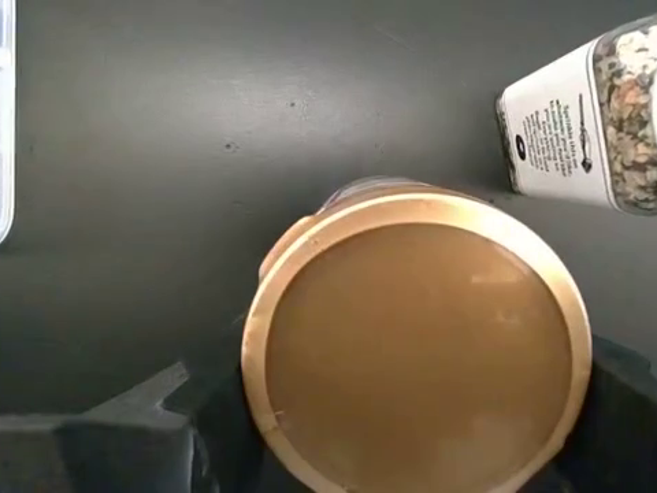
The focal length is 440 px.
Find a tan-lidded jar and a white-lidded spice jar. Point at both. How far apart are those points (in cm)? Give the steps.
Tan-lidded jar: at (416, 343), depth ≈ 7.7 cm
White-lidded spice jar: at (642, 123), depth ≈ 8.8 cm
Offset across the image ≈ 6.3 cm
Depth offset = 8.8 - 7.7 = 1.1 cm
Distance = sqrt(offset across the image^2 + depth offset^2) = sqrt(6.3^2 + 1.1^2) = 6.4 cm
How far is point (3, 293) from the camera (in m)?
0.181
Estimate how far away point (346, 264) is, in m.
0.075
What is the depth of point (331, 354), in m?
0.078
